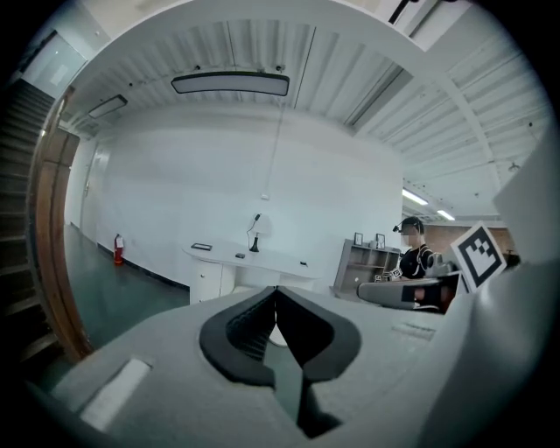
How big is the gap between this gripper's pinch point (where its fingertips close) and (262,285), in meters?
1.51

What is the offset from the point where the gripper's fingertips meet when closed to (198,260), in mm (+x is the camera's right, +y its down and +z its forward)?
(-614, 232, 780)

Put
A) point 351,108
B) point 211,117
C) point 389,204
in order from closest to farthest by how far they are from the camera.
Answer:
1. point 351,108
2. point 211,117
3. point 389,204

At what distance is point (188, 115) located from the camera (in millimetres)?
1355

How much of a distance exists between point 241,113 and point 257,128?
344 mm

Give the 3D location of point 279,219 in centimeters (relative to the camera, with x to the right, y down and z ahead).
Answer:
(1.2, -3.8, 145.5)

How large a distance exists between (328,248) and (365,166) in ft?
4.02

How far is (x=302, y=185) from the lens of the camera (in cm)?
147.2

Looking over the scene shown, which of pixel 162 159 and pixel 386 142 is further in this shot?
pixel 386 142

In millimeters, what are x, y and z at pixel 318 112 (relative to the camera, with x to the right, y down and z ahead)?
(564, -1537, 1482)

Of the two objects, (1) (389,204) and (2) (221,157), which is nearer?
(2) (221,157)

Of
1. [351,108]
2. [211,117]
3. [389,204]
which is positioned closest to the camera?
[351,108]

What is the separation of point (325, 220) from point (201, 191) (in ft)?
4.89

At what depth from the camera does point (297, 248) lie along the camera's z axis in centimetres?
147.2

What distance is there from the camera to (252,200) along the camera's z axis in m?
1.43

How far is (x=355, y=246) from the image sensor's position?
1.44 m

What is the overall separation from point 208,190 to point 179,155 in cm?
68.1

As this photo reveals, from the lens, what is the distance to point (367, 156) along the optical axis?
154.8 centimetres

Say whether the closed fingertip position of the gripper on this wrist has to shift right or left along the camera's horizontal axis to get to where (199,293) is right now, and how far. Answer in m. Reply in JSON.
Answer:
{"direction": "left", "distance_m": 0.629}

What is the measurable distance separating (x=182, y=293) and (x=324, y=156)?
2.45 m

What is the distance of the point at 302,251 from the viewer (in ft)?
4.84

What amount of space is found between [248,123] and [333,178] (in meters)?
1.27

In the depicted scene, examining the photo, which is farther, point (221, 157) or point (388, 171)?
point (388, 171)

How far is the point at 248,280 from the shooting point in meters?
1.44

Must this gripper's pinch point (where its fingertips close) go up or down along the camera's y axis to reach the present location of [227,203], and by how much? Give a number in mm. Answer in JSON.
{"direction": "up", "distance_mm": 268}

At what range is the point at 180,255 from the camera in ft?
4.50

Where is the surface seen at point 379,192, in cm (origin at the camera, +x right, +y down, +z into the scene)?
(140.6, -41.5, 155.9)
